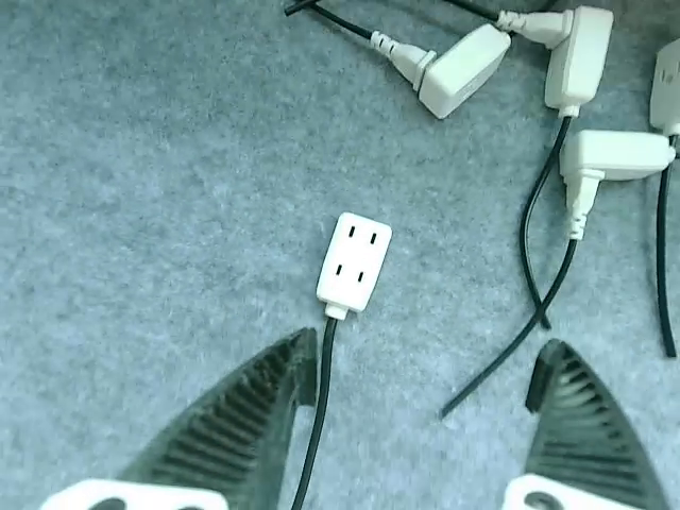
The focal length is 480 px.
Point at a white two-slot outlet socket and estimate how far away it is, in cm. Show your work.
Location: (359, 241)
Opposite edges: (334, 318), (367, 219)
Span in pixels = √((367 − 334)² + (318 − 219)²) = 104 px
Actual span ≈ 5.6 cm
Depth = focal length × actual span / span in pixels = 480 × 5.6 / 104 = 25.8 cm
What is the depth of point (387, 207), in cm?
27.8
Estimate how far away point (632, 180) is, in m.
0.285
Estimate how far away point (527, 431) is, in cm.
27.0
